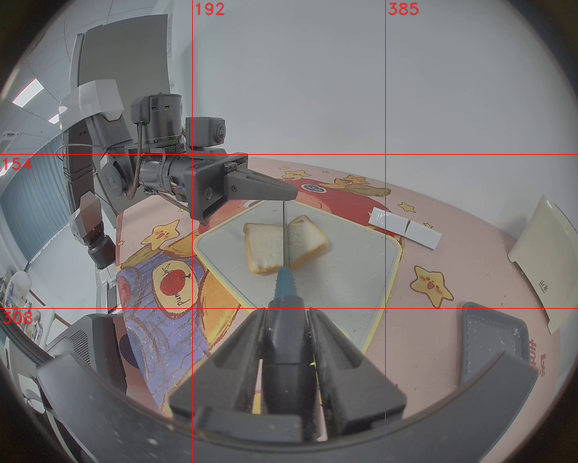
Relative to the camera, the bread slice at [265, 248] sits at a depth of 17.6 centimetres.
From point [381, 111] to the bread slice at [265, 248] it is 44.7 centimetres.
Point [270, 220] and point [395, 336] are 22.9 centimetres apart.
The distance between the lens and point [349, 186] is 36.9 centimetres.
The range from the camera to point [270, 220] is 25.9 centimetres.
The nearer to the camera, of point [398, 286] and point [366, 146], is point [398, 286].
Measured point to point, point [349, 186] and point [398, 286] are 28.2 centimetres apart.
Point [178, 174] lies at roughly 14.1 centimetres from the camera.
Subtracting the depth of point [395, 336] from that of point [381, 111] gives 19.8 centimetres.
